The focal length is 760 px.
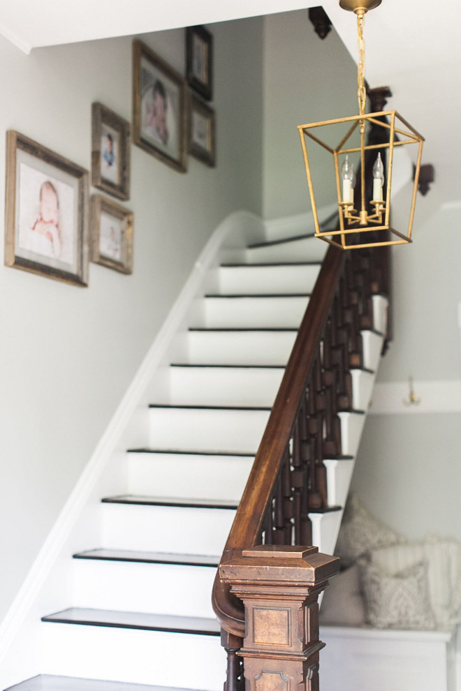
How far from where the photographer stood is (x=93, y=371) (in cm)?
319

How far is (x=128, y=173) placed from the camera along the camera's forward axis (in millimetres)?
3514

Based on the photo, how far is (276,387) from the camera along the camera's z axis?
12.2 ft

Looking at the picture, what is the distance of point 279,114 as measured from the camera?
549 centimetres

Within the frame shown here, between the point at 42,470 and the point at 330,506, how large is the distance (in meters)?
1.13

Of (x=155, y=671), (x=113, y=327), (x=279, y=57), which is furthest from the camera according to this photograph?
(x=279, y=57)

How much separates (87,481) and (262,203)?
117 inches

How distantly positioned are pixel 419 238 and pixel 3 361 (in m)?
3.03

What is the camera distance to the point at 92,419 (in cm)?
318

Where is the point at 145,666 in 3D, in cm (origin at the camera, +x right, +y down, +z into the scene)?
(-28, 108, 255)

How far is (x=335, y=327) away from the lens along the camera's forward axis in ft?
10.8

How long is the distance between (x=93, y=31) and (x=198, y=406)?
5.78ft

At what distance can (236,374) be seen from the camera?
380cm

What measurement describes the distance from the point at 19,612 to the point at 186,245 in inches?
87.8

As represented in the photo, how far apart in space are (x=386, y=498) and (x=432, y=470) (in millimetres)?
333

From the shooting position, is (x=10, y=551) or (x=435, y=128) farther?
(x=435, y=128)

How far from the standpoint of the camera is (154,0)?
2295mm

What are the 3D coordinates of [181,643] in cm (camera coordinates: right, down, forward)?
(-16, 99, 252)

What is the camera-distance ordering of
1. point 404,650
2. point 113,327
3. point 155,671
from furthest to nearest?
point 404,650 → point 113,327 → point 155,671

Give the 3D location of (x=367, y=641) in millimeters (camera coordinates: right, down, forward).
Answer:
(766, 1655, 4234)

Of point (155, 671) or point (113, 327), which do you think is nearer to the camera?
point (155, 671)

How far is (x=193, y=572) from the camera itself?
2777mm

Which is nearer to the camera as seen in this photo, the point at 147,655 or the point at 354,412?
the point at 147,655
